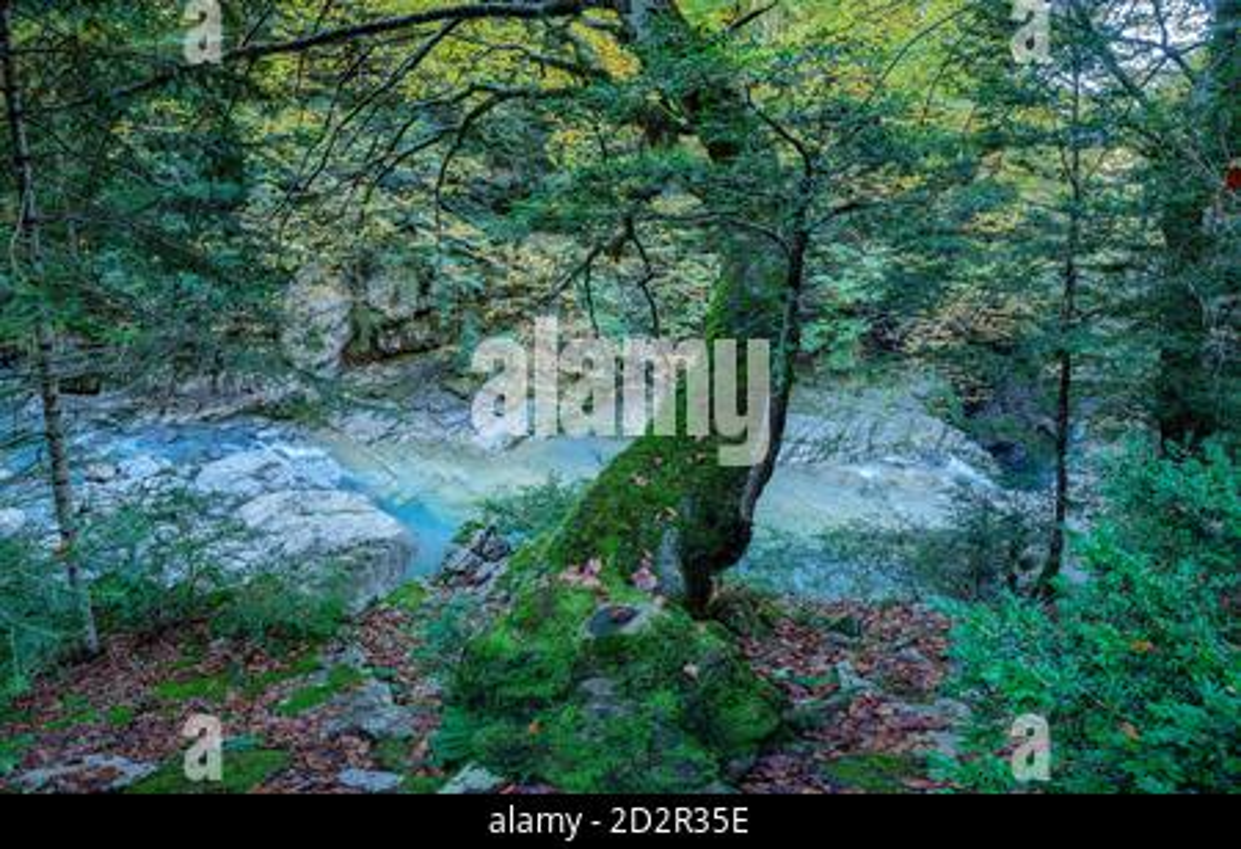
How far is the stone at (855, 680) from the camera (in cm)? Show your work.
Endpoints: (836, 663), (870, 691)
True size: about 26.8 cm
Size in the image = sqrt((870 - 836)^2 + (691 - 663)^2) = 44 px
Focal length: about 790 px
Depth = focal length * true size / size in the image = 790 * 26.8 / 44 = 481.2 cm
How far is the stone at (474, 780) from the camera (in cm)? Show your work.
Endpoints: (441, 786), (504, 783)
True size: about 27.0 cm
Size in the image = sqrt((504 - 441)^2 + (786 - 783)^2) = 63 px
Depth = focal length * true size / size in the image = 790 * 27.0 / 63 = 338.6 cm
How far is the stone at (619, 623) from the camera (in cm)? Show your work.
Endpoints: (586, 624), (652, 614)
True size: about 33.5 cm
Size in the image = sqrt((652 - 586)^2 + (624 - 614)^2) = 67 px
Depth = focal length * true size / size in the image = 790 * 33.5 / 67 = 395.0 cm
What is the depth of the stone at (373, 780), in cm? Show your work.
Endpoints: (335, 778), (401, 784)
True size: about 32.3 cm
Size in the image = sqrt((401 - 335)^2 + (784 - 778)^2) = 66 px
Depth = focal length * true size / size in the image = 790 * 32.3 / 66 = 386.6 cm
